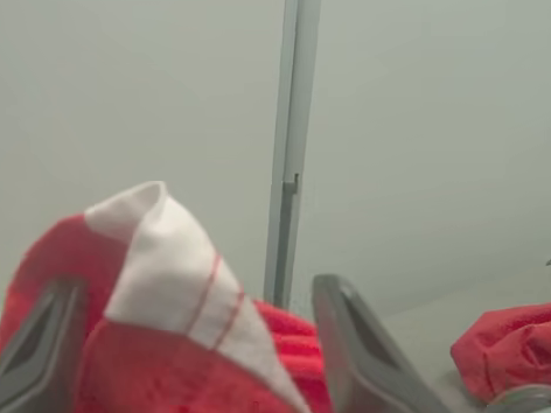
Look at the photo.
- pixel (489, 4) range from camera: 123 cm
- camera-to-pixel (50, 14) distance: 65 cm
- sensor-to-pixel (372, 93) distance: 107 cm
